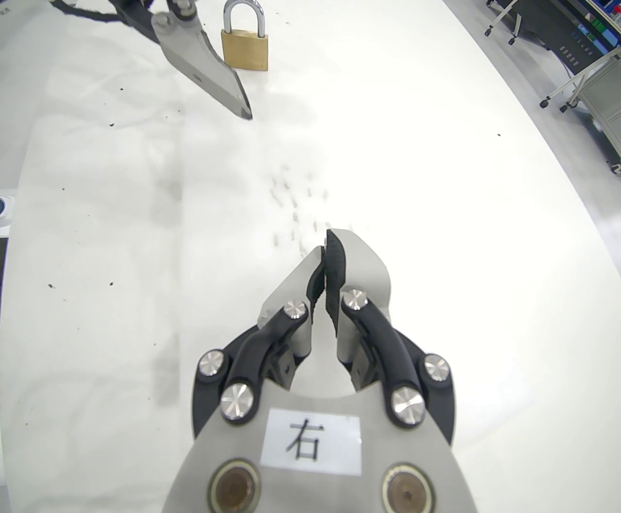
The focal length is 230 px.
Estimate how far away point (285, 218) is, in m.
0.19
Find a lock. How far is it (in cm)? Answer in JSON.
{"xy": [246, 49], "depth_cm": 22.3}
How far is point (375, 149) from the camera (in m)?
0.23
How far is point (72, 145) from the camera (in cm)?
17.6
